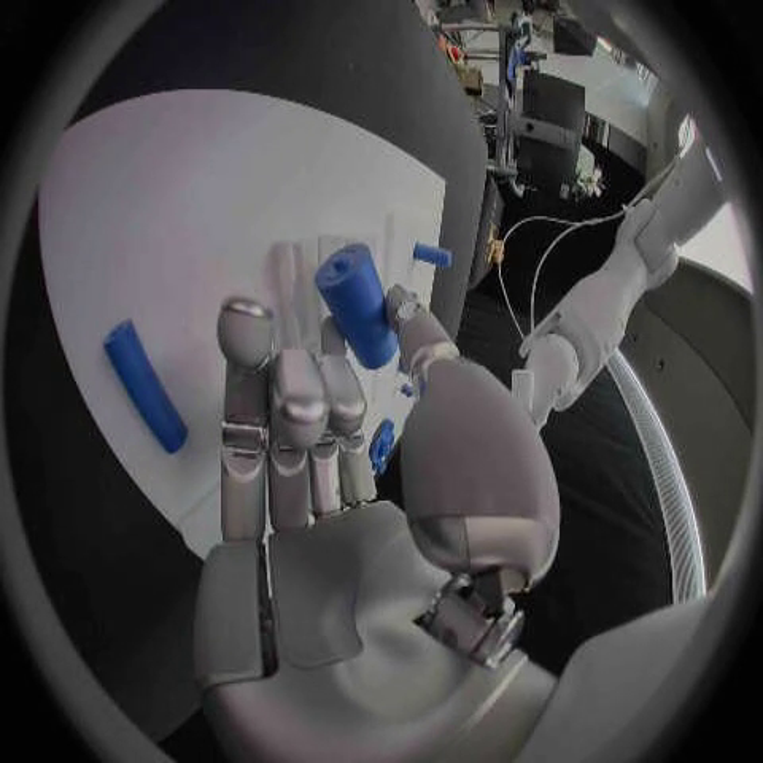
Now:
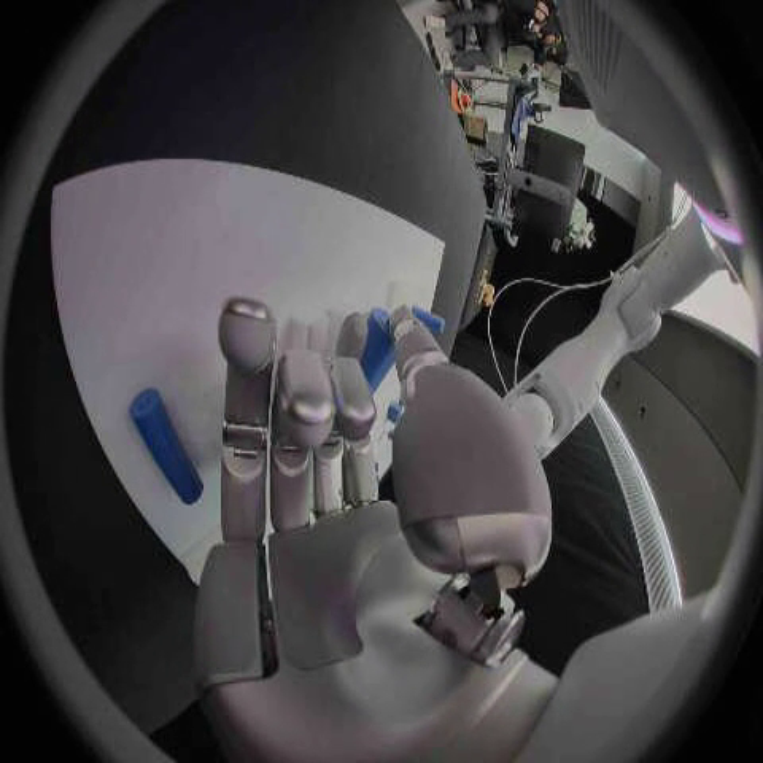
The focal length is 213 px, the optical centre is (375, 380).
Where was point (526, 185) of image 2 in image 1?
[528, 130]
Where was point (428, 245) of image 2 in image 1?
[429, 183]
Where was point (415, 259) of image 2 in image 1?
[416, 194]
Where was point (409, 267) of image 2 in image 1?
[410, 201]
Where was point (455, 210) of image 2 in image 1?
[454, 150]
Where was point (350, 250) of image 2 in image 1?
[345, 174]
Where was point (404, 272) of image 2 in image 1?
[406, 205]
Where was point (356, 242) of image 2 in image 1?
[351, 167]
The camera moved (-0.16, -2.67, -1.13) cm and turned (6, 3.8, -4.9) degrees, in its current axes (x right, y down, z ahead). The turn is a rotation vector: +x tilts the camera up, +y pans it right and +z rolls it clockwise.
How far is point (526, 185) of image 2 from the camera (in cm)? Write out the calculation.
Match in image 1: (528, 130)
Lens distortion: too large to triangulate
Depth ≈ 72.0 cm
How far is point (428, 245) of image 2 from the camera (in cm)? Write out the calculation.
Match in image 1: (429, 183)
Lens distortion: too large to triangulate
Depth ≈ 24.1 cm
